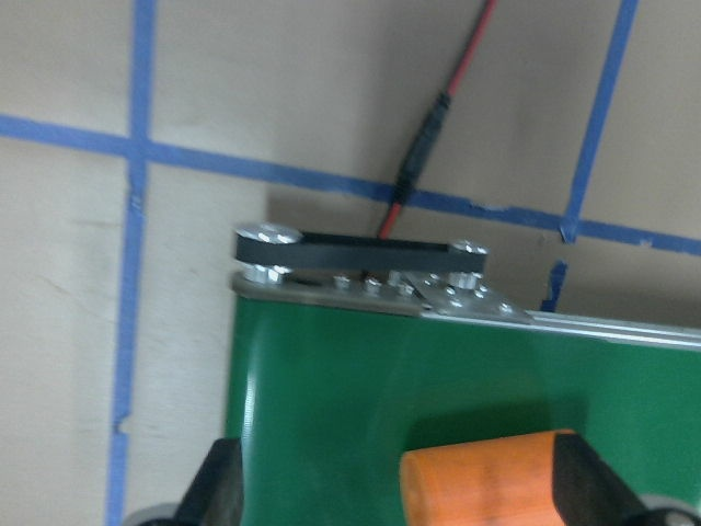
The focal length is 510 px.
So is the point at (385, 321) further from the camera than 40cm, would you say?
No
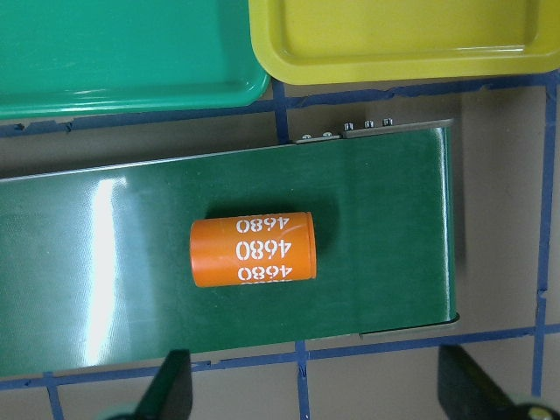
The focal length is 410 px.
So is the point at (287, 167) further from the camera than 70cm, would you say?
No
